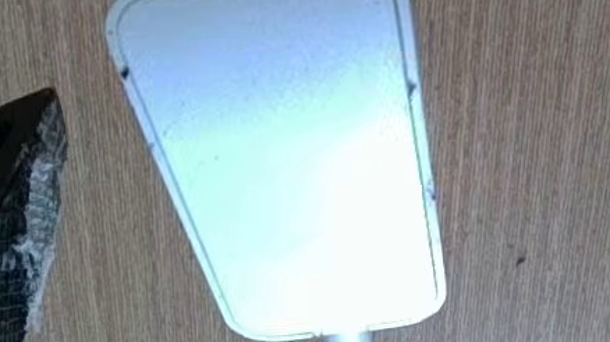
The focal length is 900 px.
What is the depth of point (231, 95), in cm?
8.7
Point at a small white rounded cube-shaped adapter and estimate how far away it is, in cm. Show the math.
Location: (261, 14)
Edge pixels: (126, 88), (413, 38)
Size in pixels = sqrt((413 - 126)^2 + (88 - 38)^2) = 291 px
Real size: about 2.8 cm
Distance = focal length * real size / size in pixels = 900 * 2.8 / 291 = 8.7 cm
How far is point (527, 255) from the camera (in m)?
0.159
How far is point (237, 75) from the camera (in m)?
0.086
